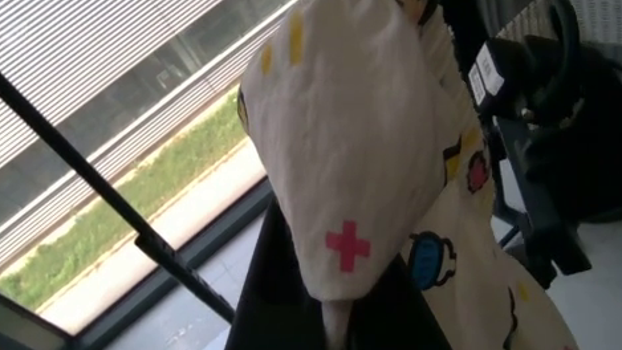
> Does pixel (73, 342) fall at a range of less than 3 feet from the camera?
No
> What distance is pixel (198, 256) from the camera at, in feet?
4.3
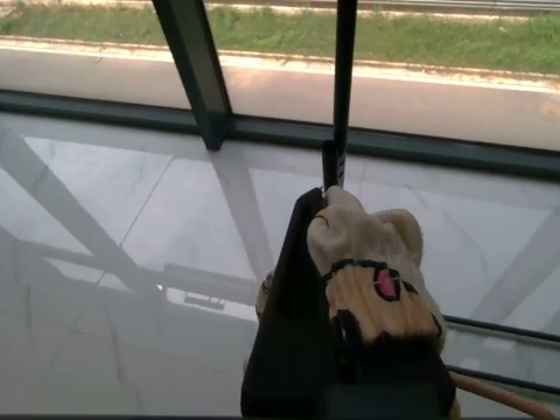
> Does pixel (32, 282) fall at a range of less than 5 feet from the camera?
Yes
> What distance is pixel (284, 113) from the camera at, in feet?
4.3
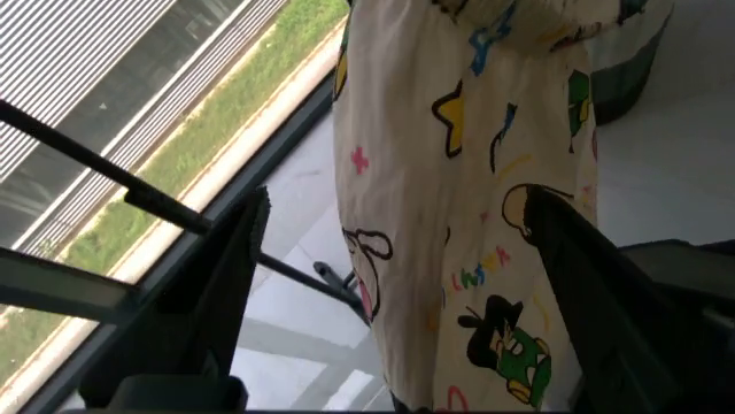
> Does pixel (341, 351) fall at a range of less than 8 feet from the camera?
Yes
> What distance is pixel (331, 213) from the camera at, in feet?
3.7
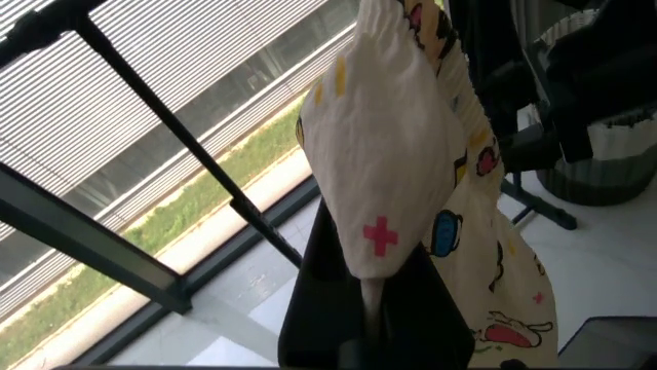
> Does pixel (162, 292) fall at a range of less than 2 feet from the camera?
No
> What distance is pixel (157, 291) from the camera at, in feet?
3.8
